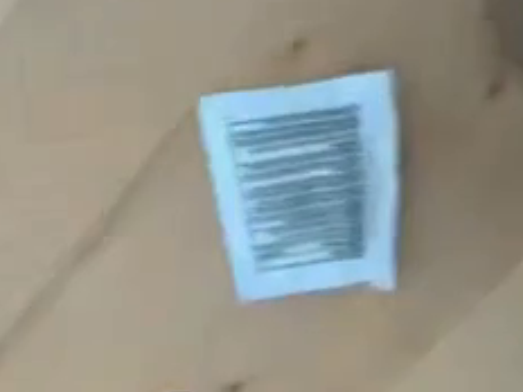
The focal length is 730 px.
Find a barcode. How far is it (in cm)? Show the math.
Pixel: (303, 185)
Opposite edges: (292, 114), (313, 264)
Size in the image = sqrt((313 - 292)**2 + (264 - 114)**2) = 151 px
Physical size ~ 4.0 cm
Depth = focal length * physical size / size in the image = 730 * 4.0 / 151 = 19.3 cm
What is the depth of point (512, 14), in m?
0.175
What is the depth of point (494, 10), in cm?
17.4
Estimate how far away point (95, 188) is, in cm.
19.1
